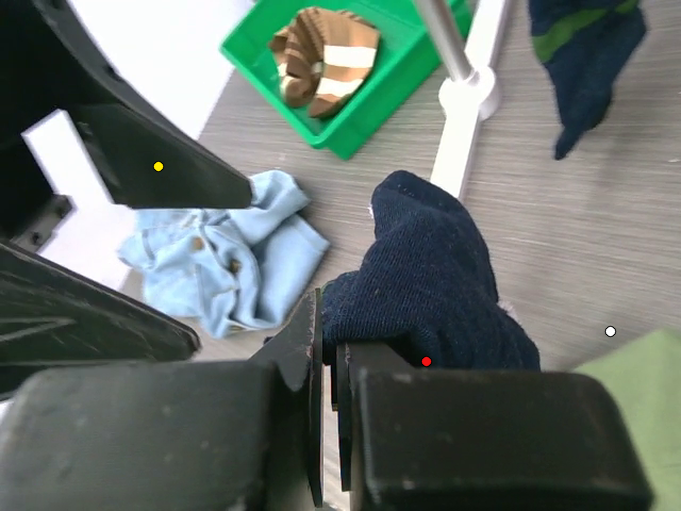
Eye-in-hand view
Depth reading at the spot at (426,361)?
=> Looks like 9.8 cm.
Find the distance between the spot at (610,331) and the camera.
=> Somewhere near 30.5 cm.
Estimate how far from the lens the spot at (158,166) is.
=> Close to 19.7 cm.
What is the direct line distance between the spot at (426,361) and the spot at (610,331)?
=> Close to 27.5 cm.
